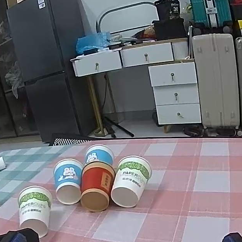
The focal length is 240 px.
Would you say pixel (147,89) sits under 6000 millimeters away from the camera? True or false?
true
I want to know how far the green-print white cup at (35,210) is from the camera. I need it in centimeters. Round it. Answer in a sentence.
Along the camera's viewing axis, the green-print white cup at (35,210) is 39 centimeters out.
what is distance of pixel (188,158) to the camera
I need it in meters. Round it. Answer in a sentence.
Pixel (188,158) sits 0.57 meters from the camera.
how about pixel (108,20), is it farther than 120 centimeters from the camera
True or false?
true
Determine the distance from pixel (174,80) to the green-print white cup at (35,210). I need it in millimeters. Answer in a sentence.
The distance separating pixel (174,80) and the green-print white cup at (35,210) is roughly 1805 millimeters.
